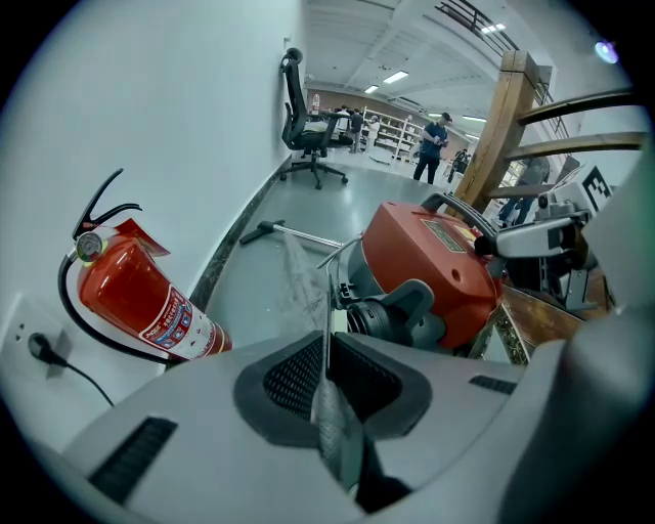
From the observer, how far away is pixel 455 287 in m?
0.104

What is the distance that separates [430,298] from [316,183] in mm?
1503

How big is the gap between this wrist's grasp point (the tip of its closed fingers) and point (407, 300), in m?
0.060

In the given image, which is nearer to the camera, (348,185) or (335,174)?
(348,185)

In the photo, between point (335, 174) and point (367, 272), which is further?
point (335, 174)

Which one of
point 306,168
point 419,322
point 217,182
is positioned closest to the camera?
point 419,322

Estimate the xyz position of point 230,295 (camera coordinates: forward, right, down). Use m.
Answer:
(0.502, -0.354, 0.131)

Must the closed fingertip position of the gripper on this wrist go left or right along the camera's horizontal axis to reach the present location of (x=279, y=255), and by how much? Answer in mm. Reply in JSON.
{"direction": "left", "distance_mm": 221}

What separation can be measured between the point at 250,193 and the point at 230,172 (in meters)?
0.251

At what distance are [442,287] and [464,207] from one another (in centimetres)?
11.9

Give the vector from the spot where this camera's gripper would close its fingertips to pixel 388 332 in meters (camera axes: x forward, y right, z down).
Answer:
(0.007, 0.042, 0.007)

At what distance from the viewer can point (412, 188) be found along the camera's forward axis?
1.922 m

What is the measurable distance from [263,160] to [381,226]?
3.685 ft

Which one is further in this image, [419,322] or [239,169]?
[239,169]

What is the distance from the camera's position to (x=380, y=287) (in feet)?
0.546

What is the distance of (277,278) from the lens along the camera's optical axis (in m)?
0.584

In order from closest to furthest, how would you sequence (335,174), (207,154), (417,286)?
(417,286), (207,154), (335,174)

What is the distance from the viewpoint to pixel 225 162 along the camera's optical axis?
1.639 feet

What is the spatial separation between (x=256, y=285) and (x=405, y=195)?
1.782m

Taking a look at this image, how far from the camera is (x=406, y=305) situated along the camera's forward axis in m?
0.117

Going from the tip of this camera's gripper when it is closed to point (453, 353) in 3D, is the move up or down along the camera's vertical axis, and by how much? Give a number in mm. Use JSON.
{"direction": "down", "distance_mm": 57}

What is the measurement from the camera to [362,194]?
53.41 inches

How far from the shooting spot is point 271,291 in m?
0.544

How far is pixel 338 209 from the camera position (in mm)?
1081

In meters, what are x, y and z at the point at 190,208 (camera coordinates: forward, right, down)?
(0.364, -0.415, -0.155)

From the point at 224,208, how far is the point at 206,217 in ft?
0.435

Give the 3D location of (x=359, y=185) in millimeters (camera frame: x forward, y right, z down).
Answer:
(1540, 339, -788)
